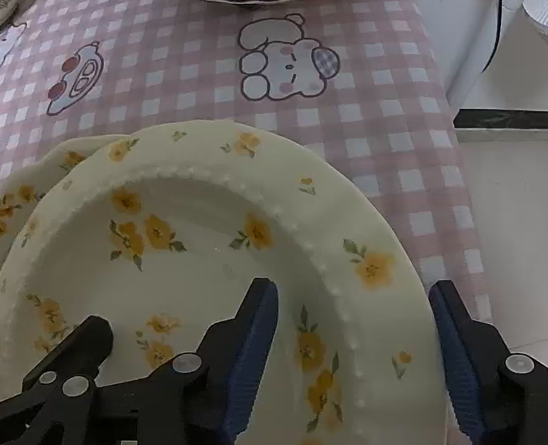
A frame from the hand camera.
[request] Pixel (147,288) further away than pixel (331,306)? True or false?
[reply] True
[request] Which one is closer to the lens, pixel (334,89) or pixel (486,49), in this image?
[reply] Of pixel (334,89) and pixel (486,49), nearest the camera position is pixel (334,89).
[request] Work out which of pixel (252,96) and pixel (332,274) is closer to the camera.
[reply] Of pixel (252,96) and pixel (332,274), the lower depth value goes to pixel (332,274).
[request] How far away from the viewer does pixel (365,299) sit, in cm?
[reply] The photo places pixel (365,299) at a depth of 9.9 cm.
